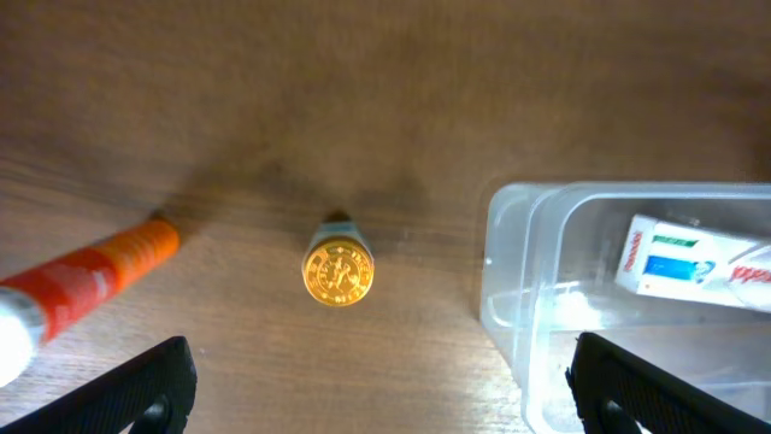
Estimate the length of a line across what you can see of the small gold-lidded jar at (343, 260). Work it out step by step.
Actual size: about 4.0 cm
Edge pixels: (304, 280), (367, 248)
Size in the image = sqrt((367 - 304)^2 + (280 - 248)^2) = 71 px
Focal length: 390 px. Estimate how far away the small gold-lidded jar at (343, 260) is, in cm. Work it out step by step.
Depth = focal length * actual size / size in the image = 390 * 4.0 / 71 = 22.0 cm
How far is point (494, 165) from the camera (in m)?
0.274
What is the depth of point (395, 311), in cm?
28.4
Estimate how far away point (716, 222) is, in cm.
30.1
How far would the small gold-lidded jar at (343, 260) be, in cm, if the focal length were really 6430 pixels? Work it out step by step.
Depth = focal length * actual size / size in the image = 6430 * 4.0 / 71 = 362.3 cm
